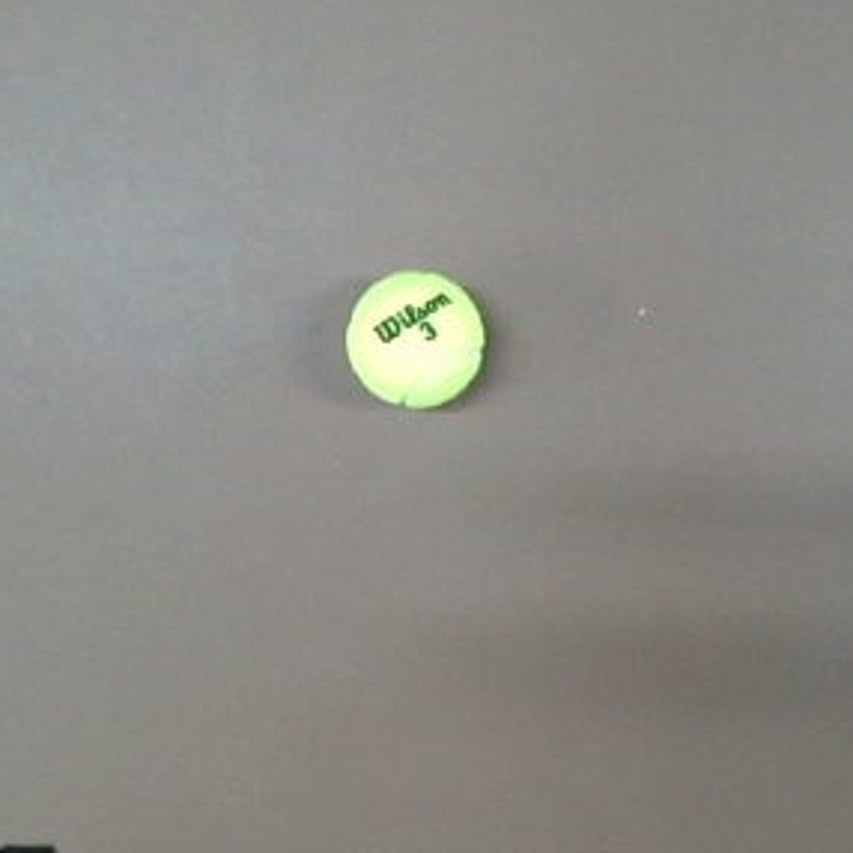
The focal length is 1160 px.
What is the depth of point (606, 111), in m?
0.615
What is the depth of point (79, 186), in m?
0.610
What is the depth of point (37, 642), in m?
0.637
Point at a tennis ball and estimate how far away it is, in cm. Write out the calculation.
Location: (416, 335)
Opposite edges: (347, 340), (484, 340)
Span in pixels = 484 - 347 = 137 px
Physical span ≈ 6.8 cm
Depth = focal length · physical span / span in pixels = 1160 · 6.8 / 137 = 57.6 cm
